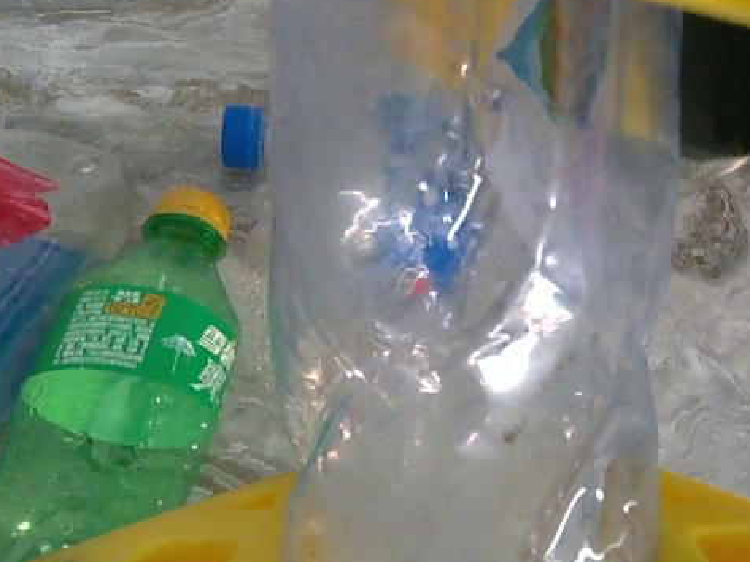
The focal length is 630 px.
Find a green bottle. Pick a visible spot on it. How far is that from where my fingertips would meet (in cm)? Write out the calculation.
Where the fingertips would meet: at (458, 503), depth ~ 9.3 cm
Green bottle: at (112, 431), depth ~ 17.8 cm
Ahead = object depth - fingertip depth = 17.8 - 9.3 = 8.5 cm
Right of the fingertips ~ -9.8 cm
Down from the fingertips ~ 1.1 cm
Distance = sqrt(ahead**2 + right**2 + down**2) = sqrt(8.5**2 + (-9.8)**2 + 1.1**2) = 13.0 cm
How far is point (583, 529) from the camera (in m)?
0.07
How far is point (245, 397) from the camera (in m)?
0.26
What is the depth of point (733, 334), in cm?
38.2
